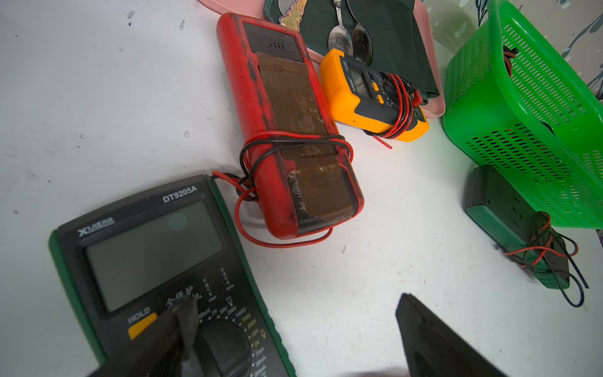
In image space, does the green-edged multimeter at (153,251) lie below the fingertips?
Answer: Nope.
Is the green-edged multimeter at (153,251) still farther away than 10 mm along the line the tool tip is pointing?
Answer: Yep
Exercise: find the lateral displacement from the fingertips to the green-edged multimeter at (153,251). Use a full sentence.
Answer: I need to move sideways to line up with the green-edged multimeter at (153,251), and the move is 84 mm to the left.
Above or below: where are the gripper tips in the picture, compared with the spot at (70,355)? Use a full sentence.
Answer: The gripper tips appear above the spot at (70,355) in the picture.
